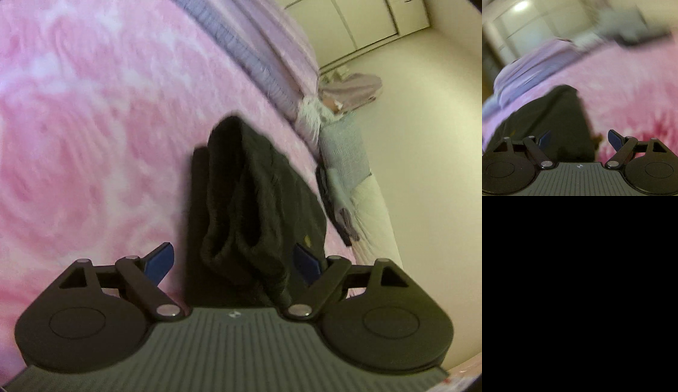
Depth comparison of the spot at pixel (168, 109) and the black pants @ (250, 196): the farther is the spot at pixel (168, 109).
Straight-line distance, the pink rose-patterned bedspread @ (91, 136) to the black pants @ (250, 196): 14.8 cm.
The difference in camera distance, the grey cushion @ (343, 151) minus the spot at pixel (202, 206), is 81.6 cm.
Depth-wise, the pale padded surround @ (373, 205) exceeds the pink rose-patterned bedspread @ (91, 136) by 99.3 cm.
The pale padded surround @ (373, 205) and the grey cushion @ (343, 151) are 40.4 cm apart.
